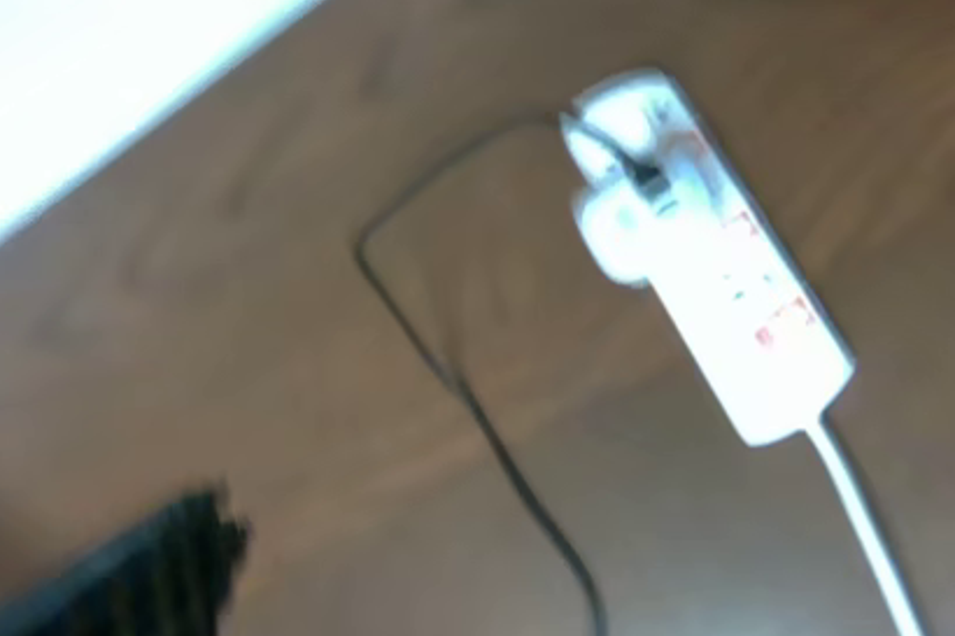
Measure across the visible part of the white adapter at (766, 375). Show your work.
Physical size ≈ 6.9 cm
Opposite edges: (722, 404), (836, 330)
Size in pixels = √((836 − 722)² + (404 − 330)²) = 136 px
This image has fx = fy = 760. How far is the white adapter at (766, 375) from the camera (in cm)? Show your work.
Distance from the camera = focal length × physical size / size in pixels = 760 × 6.9 / 136 = 38.6 cm
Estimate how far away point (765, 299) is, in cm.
38.8
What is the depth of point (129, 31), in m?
0.509
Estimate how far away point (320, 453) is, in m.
0.487
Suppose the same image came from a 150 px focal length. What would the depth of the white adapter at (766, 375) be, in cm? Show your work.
Distance from the camera = focal length × physical size / size in pixels = 150 × 6.9 / 136 = 7.6 cm
